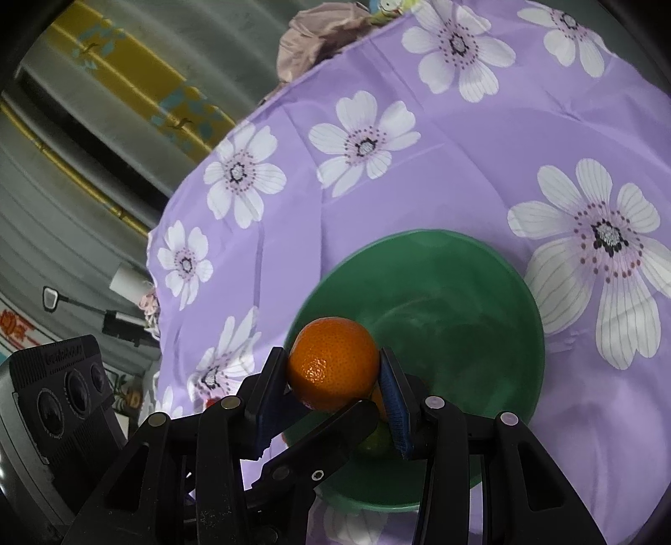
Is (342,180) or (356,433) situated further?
(342,180)

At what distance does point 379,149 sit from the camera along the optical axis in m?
0.44

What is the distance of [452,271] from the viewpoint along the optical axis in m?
0.20

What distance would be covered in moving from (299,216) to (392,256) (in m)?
0.31

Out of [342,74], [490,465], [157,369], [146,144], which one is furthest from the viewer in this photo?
[157,369]

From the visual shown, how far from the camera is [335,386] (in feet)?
0.32

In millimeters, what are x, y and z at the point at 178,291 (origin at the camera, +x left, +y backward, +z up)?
(491, -705, -11)

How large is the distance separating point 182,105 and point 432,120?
0.90m

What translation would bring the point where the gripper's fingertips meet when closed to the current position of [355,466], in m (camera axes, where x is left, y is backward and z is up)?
(-0.015, -0.036, -0.103)

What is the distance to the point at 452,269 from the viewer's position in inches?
7.71

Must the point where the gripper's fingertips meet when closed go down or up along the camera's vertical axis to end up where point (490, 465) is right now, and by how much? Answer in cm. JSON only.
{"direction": "down", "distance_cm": 1.9}

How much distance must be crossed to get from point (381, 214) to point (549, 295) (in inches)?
9.46

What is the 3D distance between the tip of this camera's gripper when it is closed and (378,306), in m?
0.13

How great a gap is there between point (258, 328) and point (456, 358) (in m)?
0.29

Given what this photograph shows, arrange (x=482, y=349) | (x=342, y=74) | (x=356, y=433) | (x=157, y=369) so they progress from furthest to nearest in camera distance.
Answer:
(x=157, y=369), (x=342, y=74), (x=482, y=349), (x=356, y=433)

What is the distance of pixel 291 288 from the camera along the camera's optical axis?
14.80 inches

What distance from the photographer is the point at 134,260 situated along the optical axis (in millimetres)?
1073

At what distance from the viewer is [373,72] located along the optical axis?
0.37 metres

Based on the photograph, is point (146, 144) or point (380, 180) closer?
point (380, 180)

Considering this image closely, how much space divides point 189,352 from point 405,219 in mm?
523

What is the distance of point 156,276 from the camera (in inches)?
27.88

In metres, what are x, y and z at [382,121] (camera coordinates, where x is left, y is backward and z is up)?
(-0.097, -0.446, 0.341)

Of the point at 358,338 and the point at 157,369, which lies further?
the point at 157,369

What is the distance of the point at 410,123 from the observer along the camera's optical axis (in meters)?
0.42

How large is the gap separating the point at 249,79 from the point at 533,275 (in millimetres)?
1029

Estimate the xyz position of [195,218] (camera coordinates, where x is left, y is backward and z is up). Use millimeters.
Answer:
(371, -599, 183)

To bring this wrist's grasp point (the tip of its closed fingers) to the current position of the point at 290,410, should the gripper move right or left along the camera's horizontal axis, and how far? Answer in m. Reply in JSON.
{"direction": "left", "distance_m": 0.024}
